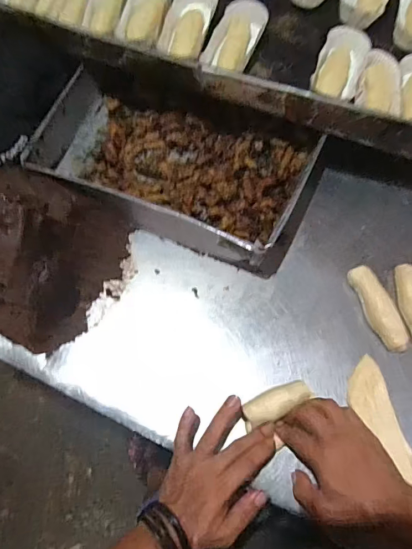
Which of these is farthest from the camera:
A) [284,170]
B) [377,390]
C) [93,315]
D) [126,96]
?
[126,96]

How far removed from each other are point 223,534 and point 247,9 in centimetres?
67.4

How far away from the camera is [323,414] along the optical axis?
0.399 m

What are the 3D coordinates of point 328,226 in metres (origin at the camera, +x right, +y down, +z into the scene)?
(0.173, -0.067, 0.546)

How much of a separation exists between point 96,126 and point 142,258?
252 mm

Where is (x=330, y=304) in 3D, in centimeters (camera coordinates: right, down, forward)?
(16.2, 3.9, 50.4)

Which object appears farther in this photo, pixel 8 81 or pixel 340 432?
pixel 8 81

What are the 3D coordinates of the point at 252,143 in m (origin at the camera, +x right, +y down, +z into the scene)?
(0.072, -0.201, 0.594)

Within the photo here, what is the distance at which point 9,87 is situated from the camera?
1.958 ft

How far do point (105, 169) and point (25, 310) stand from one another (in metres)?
0.246

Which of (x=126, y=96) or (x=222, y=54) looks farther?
(x=126, y=96)

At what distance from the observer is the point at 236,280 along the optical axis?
1.701 feet

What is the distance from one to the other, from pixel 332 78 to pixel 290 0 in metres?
0.166

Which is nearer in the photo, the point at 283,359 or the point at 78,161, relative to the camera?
the point at 283,359

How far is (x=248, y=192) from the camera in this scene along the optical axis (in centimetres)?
54.8

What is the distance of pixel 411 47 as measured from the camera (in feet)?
1.968

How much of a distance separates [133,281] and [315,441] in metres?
0.290

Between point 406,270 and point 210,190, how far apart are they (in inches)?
11.21

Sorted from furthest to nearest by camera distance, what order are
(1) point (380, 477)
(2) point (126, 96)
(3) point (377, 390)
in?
(2) point (126, 96)
(3) point (377, 390)
(1) point (380, 477)

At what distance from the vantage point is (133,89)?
631mm

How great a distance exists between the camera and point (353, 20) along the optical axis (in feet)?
2.001

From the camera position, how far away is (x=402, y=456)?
1.387ft

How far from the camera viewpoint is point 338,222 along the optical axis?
54.9cm
